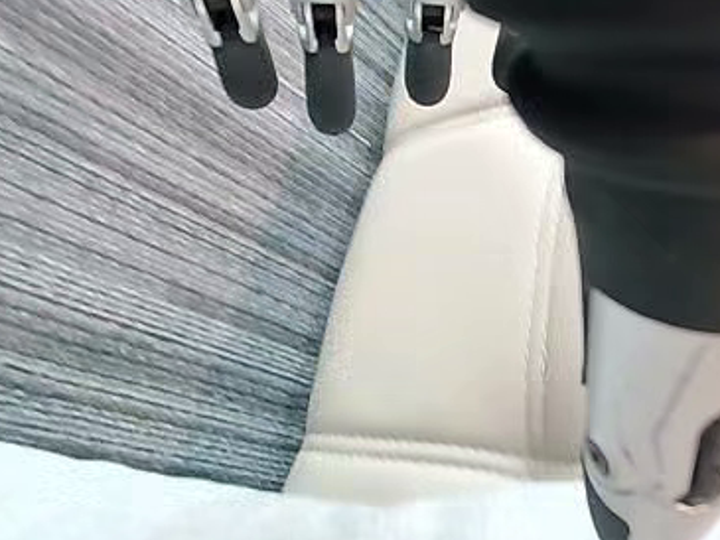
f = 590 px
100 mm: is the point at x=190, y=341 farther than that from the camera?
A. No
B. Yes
B. Yes
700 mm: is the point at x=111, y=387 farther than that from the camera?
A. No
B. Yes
A. No
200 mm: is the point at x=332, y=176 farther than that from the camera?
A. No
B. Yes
B. Yes
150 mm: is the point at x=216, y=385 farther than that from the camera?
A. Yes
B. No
A. Yes
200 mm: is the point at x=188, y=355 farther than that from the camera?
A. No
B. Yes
B. Yes
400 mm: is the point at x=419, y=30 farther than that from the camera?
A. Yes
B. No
B. No
